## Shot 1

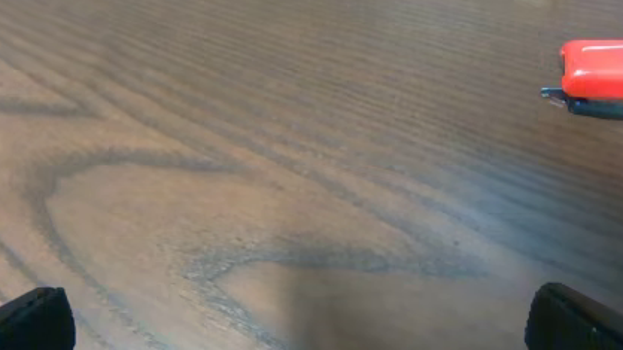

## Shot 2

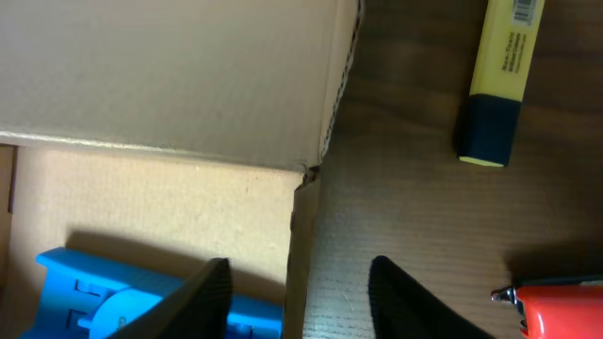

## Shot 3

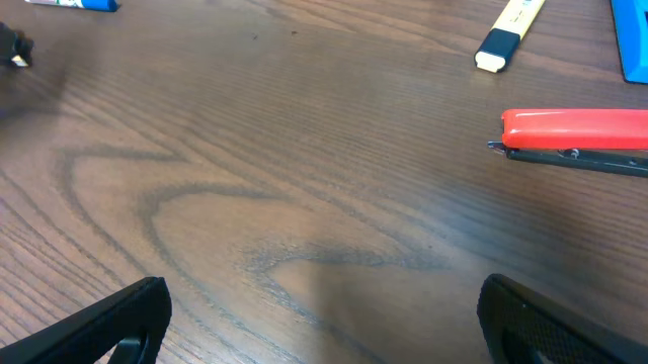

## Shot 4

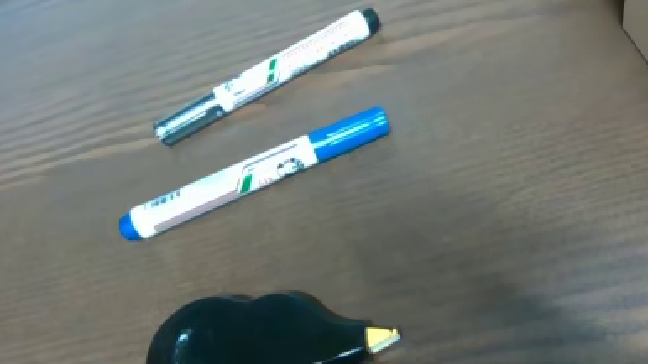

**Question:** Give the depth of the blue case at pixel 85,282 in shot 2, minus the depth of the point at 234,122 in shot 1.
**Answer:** -2.7 inches

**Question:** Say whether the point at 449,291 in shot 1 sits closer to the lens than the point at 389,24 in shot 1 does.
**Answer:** Yes

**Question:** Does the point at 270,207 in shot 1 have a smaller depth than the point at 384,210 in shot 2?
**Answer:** No

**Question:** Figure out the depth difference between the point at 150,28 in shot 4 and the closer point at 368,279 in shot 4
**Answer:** Roughly 7.0 inches

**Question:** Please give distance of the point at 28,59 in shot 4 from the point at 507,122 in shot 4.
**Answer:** Roughly 14.1 inches

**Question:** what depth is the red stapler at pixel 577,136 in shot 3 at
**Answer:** Roughly 7.3 inches

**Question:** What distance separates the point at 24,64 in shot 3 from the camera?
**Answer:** Roughly 12.9 inches

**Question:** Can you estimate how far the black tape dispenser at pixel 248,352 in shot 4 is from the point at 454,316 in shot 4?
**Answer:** Roughly 3.1 inches

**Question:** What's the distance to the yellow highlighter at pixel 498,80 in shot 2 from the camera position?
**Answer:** Roughly 6.0 inches

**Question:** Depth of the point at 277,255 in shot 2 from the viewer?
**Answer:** Roughly 7.0 inches

